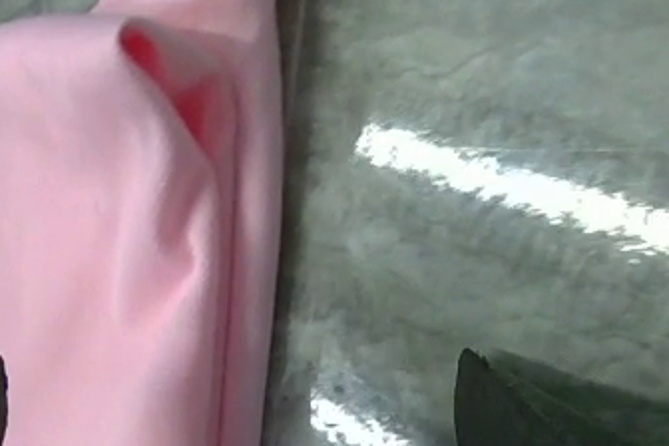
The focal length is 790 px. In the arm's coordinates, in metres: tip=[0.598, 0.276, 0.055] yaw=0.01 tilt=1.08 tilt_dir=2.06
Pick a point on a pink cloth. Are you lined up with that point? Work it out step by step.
Pink cloth: at (46, 192)
Where the gripper would land if lowered vertically: (326, 363)
Error right in the picture ~ -0.066 m
Error up in the picture ~ 0.041 m
Picture right, in the arm's axes = (cos(yaw), sin(yaw)) = (cos(0.01), sin(0.01)) = (1.000, 0.010)
Picture up, in the arm's axes = (-sin(yaw), cos(yaw)) = (-0.010, 1.000)
Move = error right * picture right + error up * picture up = -0.066 * (1.000, 0.010) + 0.041 * (-0.010, 1.000) = (-0.066, 0.040) m
New position = tip + move = (0.598, 0.276) + (-0.066, 0.040) = (0.532, 0.316) m
Length of the move = sqrt((-0.066)**2 + 0.040**2) = 0.077 m
Lined up (within 0.02 m)? 0.077 >= 0.02, so no
